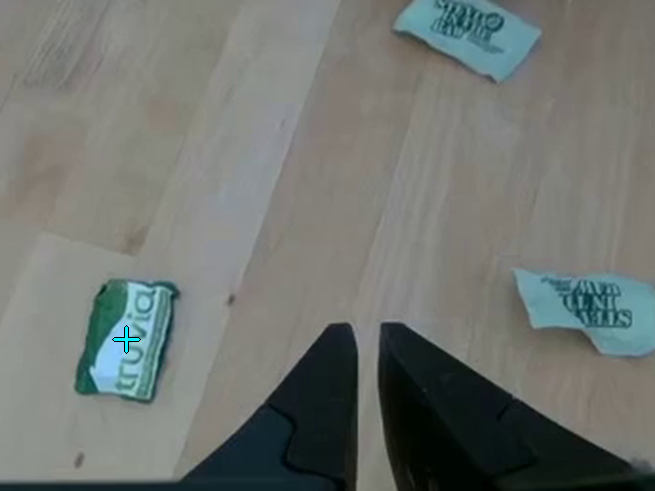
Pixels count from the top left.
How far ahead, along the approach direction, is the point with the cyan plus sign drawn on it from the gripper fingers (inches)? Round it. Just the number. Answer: 4
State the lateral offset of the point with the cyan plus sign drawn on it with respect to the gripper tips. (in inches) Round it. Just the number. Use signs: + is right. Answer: -3
